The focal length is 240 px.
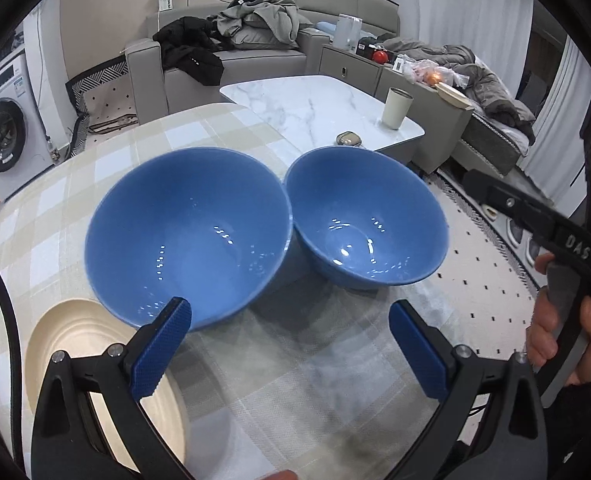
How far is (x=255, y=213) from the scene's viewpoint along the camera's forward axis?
272 mm

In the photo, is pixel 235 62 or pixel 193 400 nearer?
pixel 193 400

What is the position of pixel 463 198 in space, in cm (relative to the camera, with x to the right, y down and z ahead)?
(145.5, -35.1, 165.2)

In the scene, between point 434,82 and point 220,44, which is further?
point 220,44

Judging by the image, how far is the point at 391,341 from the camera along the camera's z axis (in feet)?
0.917

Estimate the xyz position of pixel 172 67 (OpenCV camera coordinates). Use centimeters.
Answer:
(-91.8, -130.2, 125.1)

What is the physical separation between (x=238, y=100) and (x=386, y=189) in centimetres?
84.8

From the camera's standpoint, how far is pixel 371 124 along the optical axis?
0.928 meters

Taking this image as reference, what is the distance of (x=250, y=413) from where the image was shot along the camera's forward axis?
0.670 feet

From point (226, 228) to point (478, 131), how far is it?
7.753 ft

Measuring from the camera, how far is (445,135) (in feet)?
4.159

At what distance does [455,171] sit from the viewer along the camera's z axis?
6.256 ft

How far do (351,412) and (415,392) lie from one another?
94 millimetres

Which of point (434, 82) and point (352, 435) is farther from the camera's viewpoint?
point (434, 82)

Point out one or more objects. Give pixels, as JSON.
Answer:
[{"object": "cream plate", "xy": [84, 336]}]

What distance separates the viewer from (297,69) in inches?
75.24

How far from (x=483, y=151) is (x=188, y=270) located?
2.449 m

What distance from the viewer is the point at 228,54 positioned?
5.063ft
